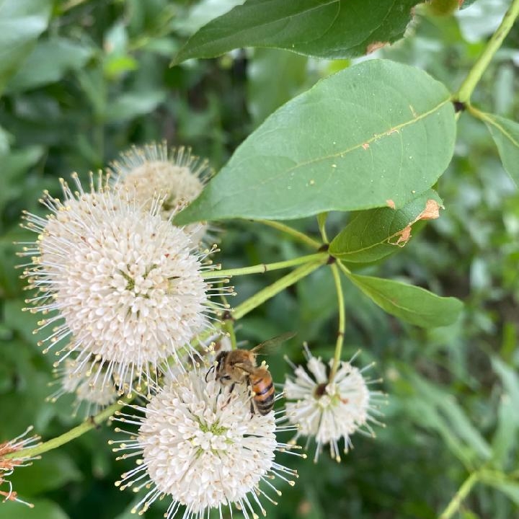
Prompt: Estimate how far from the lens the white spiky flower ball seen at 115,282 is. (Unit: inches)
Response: 5.7 inches

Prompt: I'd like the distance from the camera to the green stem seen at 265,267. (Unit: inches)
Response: 5.8 inches

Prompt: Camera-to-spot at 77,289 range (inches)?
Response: 5.7 inches

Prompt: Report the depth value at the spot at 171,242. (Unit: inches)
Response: 5.8 inches

